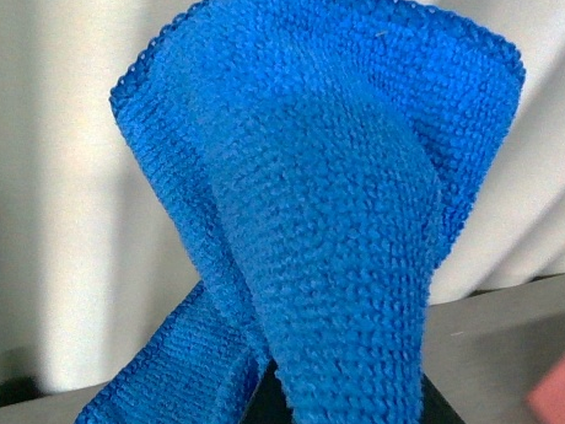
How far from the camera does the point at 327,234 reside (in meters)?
0.066

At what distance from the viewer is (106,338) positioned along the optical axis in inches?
15.93

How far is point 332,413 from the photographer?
0.199 feet

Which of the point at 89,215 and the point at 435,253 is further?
the point at 89,215

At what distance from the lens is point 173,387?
0.399ft

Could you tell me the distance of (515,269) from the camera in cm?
68.2

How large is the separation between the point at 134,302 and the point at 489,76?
0.353 m

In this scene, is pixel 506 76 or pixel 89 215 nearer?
pixel 506 76

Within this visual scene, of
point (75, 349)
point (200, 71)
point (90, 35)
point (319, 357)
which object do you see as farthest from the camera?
point (75, 349)

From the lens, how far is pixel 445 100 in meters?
0.090

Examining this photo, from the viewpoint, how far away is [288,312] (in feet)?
0.217

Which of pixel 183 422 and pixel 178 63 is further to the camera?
pixel 183 422

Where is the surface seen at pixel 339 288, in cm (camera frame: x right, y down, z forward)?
(0.7, 1.0, 6.4)

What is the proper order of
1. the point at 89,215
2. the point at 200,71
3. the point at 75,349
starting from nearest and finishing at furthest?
the point at 200,71 → the point at 89,215 → the point at 75,349

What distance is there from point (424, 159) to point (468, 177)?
0.014 metres

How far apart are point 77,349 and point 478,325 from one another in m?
0.498

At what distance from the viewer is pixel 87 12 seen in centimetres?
22.9

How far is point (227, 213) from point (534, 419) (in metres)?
0.606

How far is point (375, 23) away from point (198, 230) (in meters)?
0.051

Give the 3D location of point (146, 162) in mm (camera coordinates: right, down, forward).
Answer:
(-27, -10, 99)

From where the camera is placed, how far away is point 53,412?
432 mm

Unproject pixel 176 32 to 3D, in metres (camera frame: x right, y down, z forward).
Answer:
(-0.020, -0.033, 0.092)

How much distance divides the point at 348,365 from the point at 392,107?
48mm
